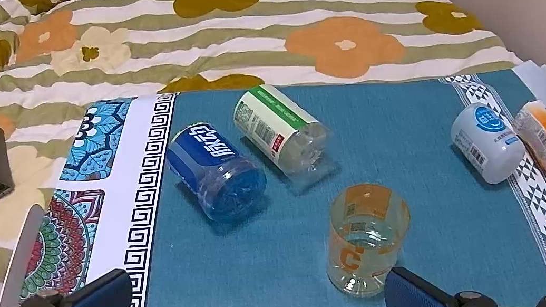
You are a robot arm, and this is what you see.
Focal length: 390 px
If this photo were flipped horizontally, which side of the pale blue-grey cup at (487, 141) would the green-labelled cup at (281, 133) appear on, left or right? right
If every pixel's x is replaced by image width minus x, does the pale blue-grey cup at (487, 141) then sit to the right or left of the green-labelled cup at (281, 133)? left
